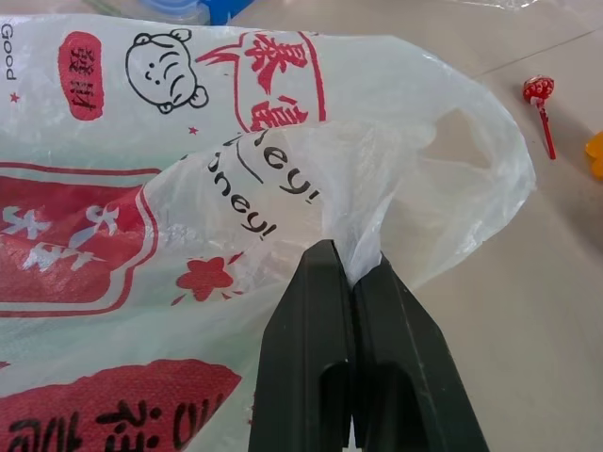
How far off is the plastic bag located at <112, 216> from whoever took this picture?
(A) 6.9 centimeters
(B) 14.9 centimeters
B
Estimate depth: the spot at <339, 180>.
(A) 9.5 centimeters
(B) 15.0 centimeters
A
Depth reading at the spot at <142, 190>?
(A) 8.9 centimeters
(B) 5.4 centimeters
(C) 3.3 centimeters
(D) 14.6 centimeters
D
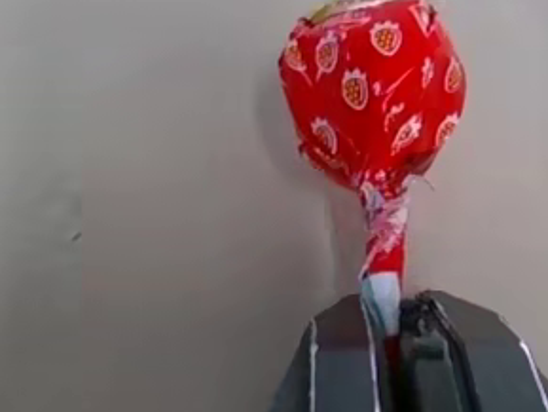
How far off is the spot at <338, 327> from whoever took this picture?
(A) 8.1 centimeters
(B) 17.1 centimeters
A
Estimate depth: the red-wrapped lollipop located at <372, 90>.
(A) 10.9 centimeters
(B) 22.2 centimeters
A
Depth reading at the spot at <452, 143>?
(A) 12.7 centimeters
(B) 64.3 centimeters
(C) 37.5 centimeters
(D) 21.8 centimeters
A
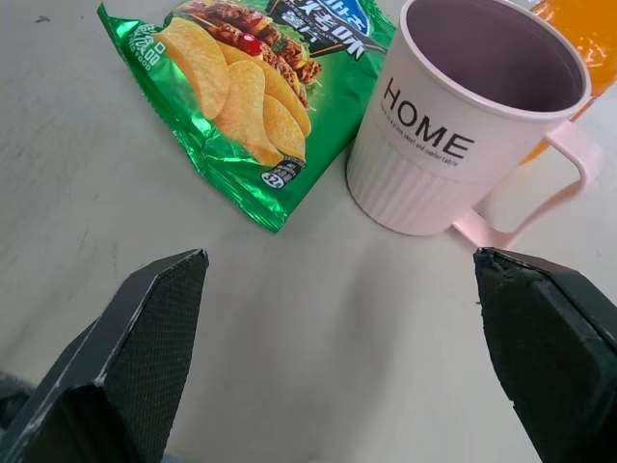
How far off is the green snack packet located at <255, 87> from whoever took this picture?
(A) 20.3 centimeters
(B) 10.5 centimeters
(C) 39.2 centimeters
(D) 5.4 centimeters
A
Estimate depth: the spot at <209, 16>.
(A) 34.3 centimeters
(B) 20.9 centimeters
B
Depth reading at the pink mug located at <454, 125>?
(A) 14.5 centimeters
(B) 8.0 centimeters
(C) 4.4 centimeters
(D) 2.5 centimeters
A
